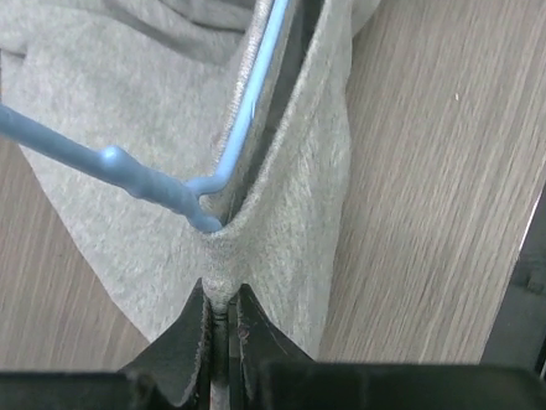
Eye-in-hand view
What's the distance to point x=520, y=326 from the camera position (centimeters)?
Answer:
28.0
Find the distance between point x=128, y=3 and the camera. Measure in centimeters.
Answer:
32.5
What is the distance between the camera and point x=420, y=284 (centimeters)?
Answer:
29.0
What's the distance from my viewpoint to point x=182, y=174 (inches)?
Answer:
12.3
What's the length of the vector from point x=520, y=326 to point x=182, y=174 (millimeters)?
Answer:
219
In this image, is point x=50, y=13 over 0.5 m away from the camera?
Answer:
No
